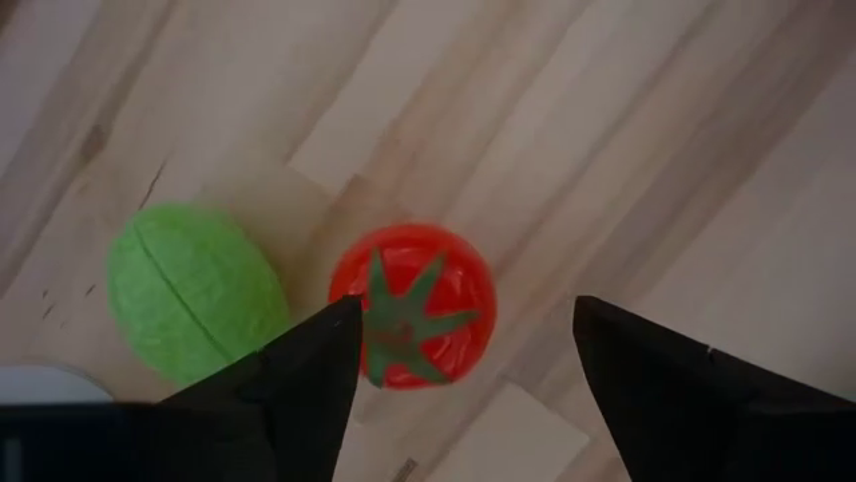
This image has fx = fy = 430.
(1) What's the fingertip-to-target distance if the target is the red toy tomato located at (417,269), in millimeters? Reply in plain English.
Solution: Close to 23 mm.
